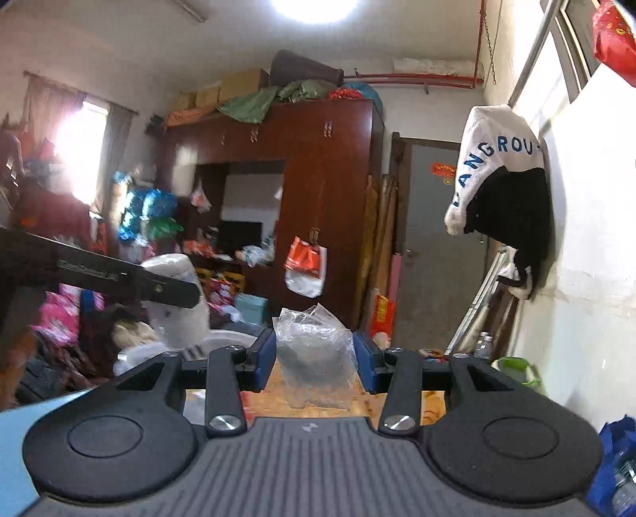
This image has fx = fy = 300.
### distance camera pixel [290, 149]
Answer in m. Round it. Reply in plain English.
It's roughly 2.6 metres from the lens.

### distance camera pixel [478, 208]
Answer in m. Round it. Reply in plain English.
It's roughly 1.0 metres from the lens.

### distance camera pixel [569, 292]
Answer in m. Round it. Reply in plain English.
It's roughly 0.7 metres from the lens.

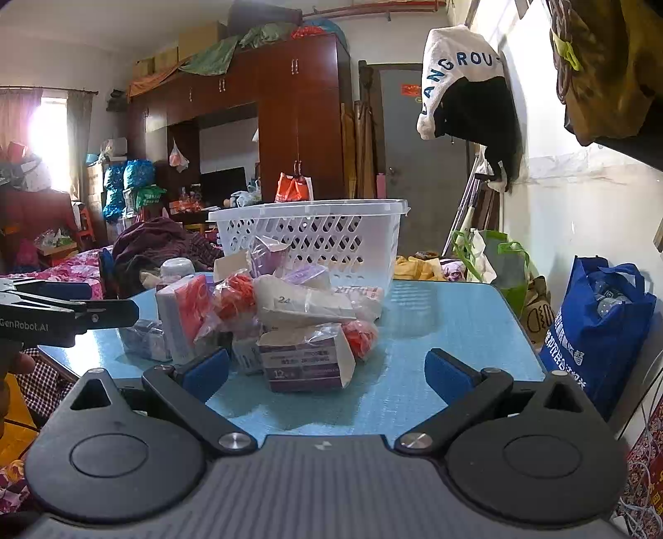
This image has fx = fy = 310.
### distance camera pixel [281, 13]
Answer in m. Round it. Reply in plain English.
It's roughly 2.3 metres from the lens.

### distance camera pixel [92, 194]
Answer in m. Round it. Reply in plain English.
It's roughly 2.8 metres from the lens.

### distance camera pixel [81, 295]
Answer in m. Round it. Reply in plain English.
It's roughly 0.2 metres from the lens.

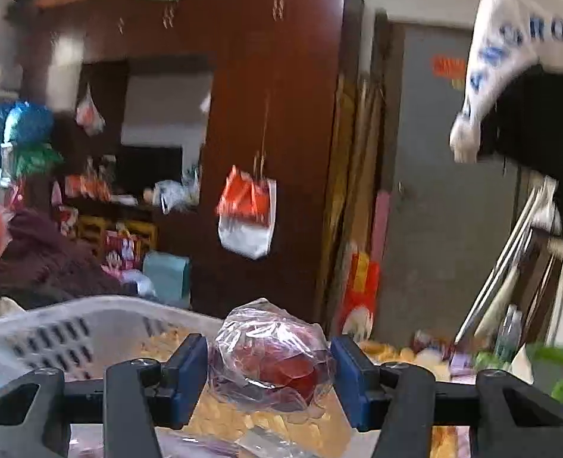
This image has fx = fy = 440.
### distance camera pixel [18, 143]
Answer in m. Round it. Reply in plain English.
It's roughly 2.8 metres from the lens.

### distance camera pixel [512, 131]
Answer in m. Round it. Reply in plain English.
It's roughly 1.0 metres from the lens.

### distance camera pixel [292, 12]
Answer in m. Round it. Reply in plain English.
It's roughly 2.4 metres from the lens.

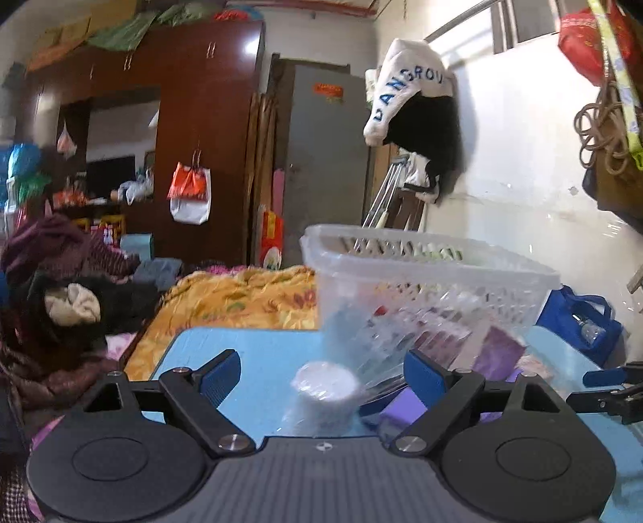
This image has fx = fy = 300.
### distance camera pixel [130, 101]
Answer in m. Round it. Reply in plain English.
It's roughly 2.0 metres from the lens.

### distance camera pixel [482, 334]
Answer in m. Round it. Reply in plain English.
It's roughly 0.2 metres from the lens.

### distance camera pixel [148, 140]
Answer in m. Round it. Reply in plain English.
It's roughly 2.3 metres from the lens.

